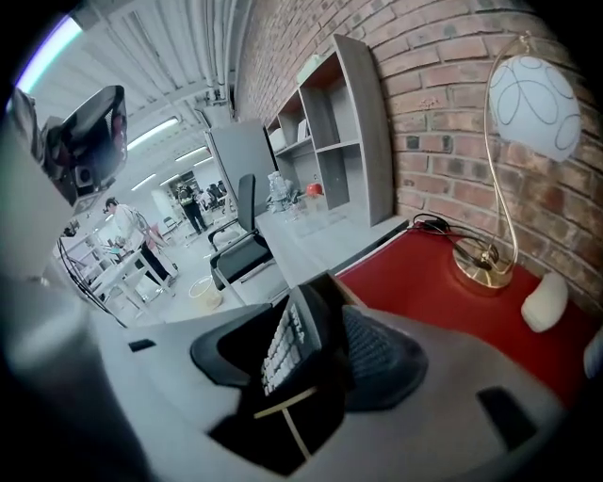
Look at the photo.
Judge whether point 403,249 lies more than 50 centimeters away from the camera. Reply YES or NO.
NO
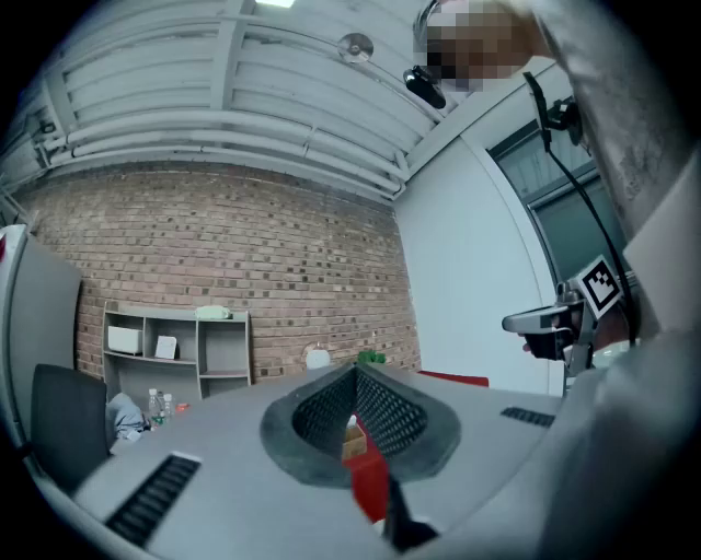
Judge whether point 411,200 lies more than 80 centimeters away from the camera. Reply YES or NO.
YES
